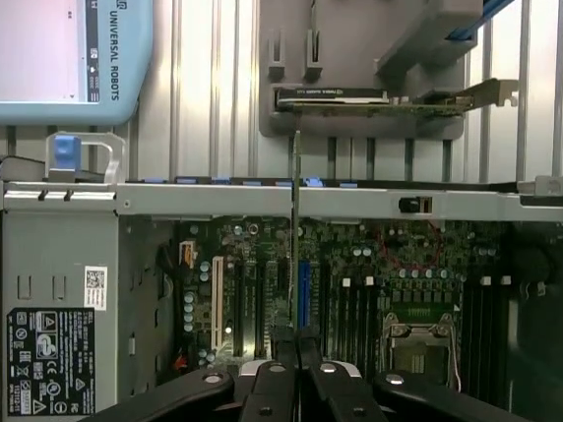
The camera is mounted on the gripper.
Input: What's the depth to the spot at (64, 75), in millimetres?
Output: 352 mm.
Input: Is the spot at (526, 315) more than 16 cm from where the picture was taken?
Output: Yes.
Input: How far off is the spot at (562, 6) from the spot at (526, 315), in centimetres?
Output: 32.2 cm.
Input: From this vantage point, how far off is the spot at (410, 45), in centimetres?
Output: 31.7 cm.
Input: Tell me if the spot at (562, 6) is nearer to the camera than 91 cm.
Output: Yes.
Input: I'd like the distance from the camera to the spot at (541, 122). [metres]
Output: 0.408 m.
